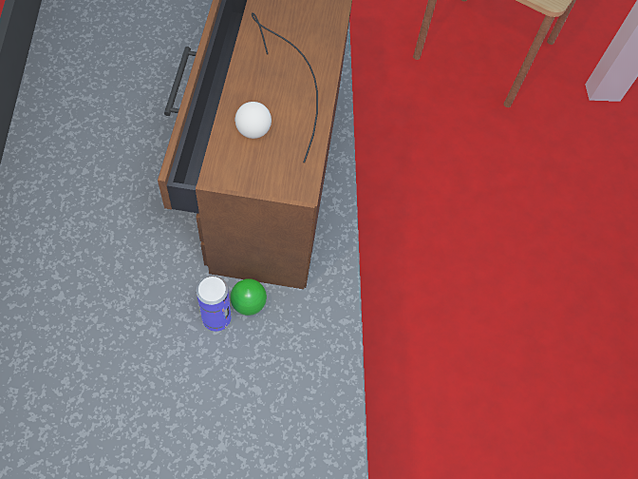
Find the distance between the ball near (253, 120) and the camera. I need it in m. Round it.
1.0 meters
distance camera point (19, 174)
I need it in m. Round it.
1.4 meters
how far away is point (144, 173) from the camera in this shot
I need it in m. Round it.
1.4 meters
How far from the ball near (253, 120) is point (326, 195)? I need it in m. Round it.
0.4 meters
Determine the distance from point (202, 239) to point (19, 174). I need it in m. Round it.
0.5 meters
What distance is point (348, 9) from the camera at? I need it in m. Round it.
1.2 meters
